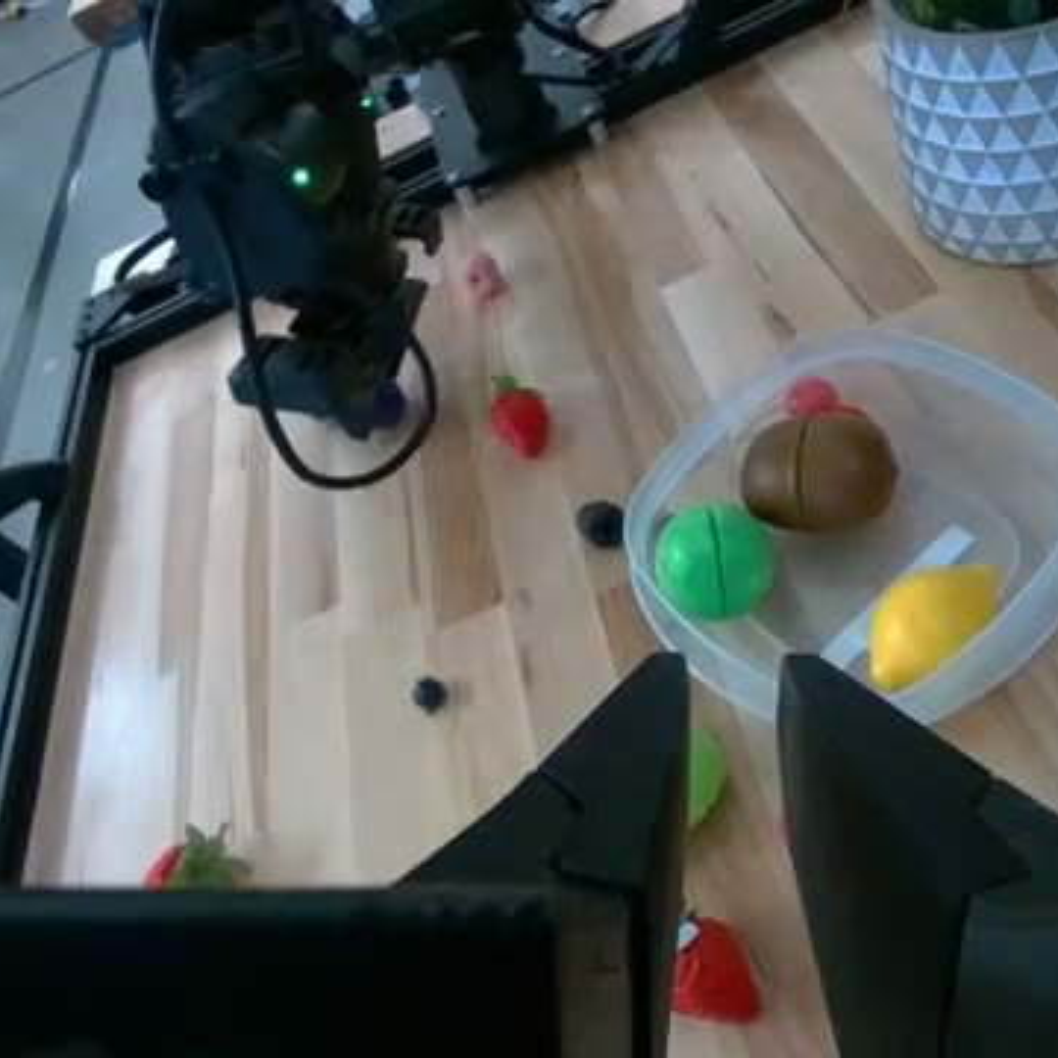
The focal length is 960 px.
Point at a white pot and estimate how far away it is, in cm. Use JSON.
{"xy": [1038, 107], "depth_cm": 40.6}
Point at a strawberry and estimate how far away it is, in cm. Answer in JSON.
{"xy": [718, 988], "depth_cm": 31.4}
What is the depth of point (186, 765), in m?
0.472
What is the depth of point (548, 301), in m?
0.594
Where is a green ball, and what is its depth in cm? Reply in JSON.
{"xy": [718, 545], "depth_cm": 37.4}
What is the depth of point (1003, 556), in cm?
39.1
